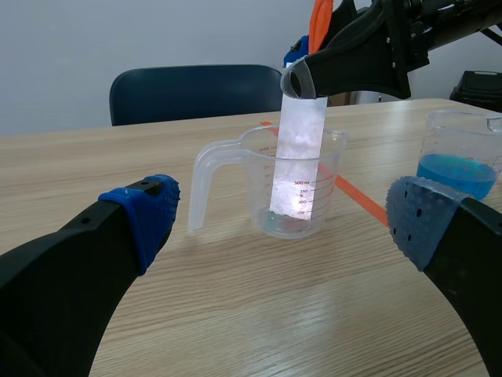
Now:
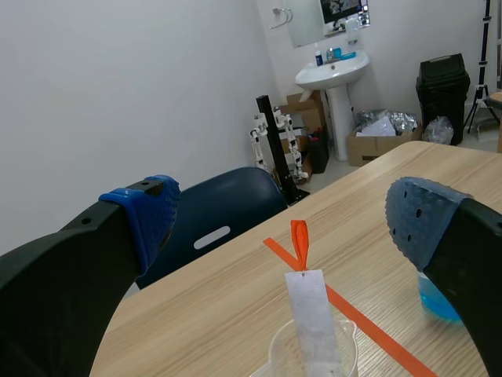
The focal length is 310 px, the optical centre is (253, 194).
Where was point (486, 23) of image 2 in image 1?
out of view
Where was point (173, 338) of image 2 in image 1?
[136, 158]
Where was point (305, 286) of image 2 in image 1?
hidden
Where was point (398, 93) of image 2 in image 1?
[429, 97]
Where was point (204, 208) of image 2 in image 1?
[208, 90]
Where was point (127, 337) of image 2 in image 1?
[87, 149]
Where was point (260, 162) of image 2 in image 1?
hidden
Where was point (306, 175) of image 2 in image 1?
hidden
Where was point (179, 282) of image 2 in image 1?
[159, 129]
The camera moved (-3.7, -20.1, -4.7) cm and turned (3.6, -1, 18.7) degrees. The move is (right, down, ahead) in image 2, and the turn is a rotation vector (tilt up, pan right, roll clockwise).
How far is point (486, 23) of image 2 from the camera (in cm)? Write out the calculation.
In image 1: out of view, so can't triangulate
Depth by eye ≈ 186.9 cm
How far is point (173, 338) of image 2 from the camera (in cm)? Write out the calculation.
In image 1: (136, 158)
Lens distortion: small
Corrected for the turn = (136, 158) rotated by (-3.6, 1, -18.7) degrees = (140, 216)
Parallax in y = 216 − 338 = -122 px
Pixels from centre = 216 − 194 = 22 px
Depth = (focal length × move down − pixels from centre × move ahead) ÷ parallax = (310 × (-20.1) − 22 × (-4.7)) ÷ (-122) = (-6231 − (-103.4)) ÷ (-122) = -6127.6 ÷ (-122) = 50.2 cm
